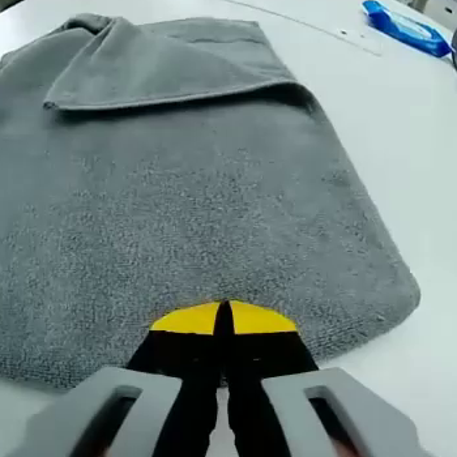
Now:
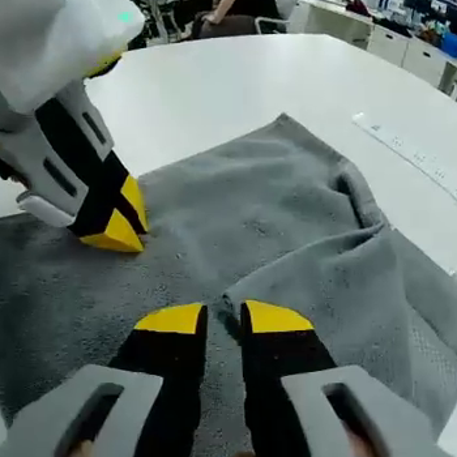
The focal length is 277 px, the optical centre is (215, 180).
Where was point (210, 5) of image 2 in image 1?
out of view
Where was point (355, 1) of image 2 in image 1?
out of view
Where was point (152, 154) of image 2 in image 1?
hidden
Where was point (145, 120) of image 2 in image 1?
[15, 44]
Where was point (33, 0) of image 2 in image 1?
moved
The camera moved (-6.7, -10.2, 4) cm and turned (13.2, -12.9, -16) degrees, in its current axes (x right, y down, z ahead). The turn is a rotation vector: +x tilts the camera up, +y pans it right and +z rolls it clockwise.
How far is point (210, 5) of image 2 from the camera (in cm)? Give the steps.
In image 1: out of view, so can't triangulate
Depth by eye ≈ 237.7 cm
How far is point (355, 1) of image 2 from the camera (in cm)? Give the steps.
In image 1: out of view, so can't triangulate
Depth by eye ≈ 271.6 cm
